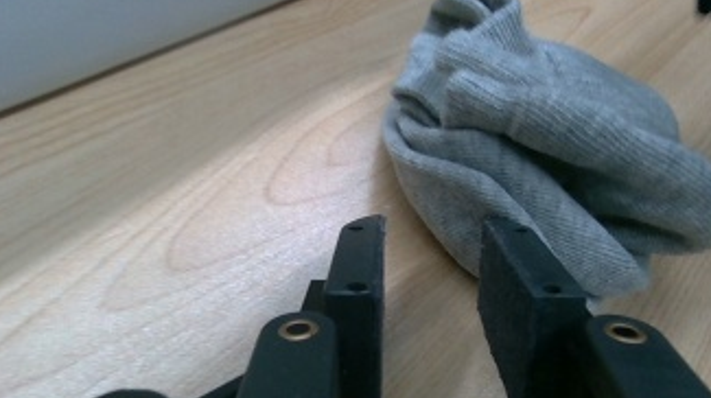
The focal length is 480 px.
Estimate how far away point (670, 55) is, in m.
0.204
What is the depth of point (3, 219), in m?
0.109
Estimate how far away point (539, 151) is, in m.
0.095
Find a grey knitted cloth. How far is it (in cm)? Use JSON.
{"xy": [530, 138], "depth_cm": 9.2}
